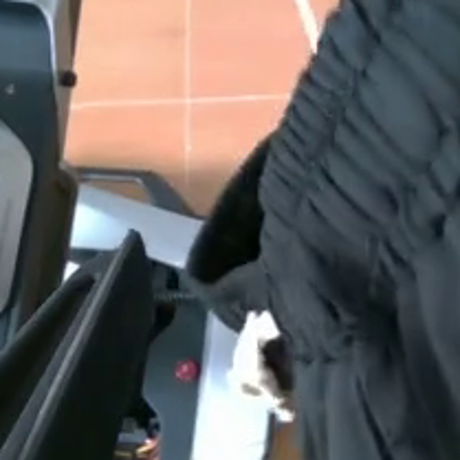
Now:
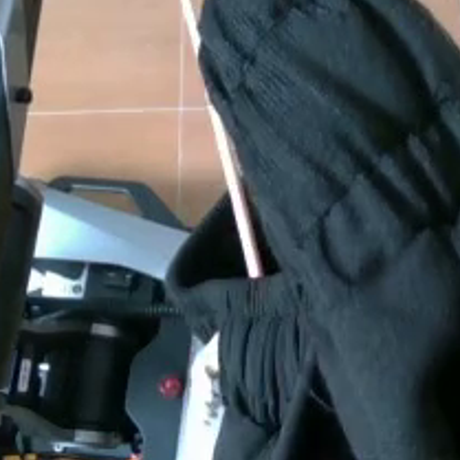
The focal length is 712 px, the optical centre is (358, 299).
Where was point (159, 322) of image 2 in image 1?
[175, 308]
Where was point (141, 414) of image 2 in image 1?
[158, 399]
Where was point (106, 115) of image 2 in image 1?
[113, 107]
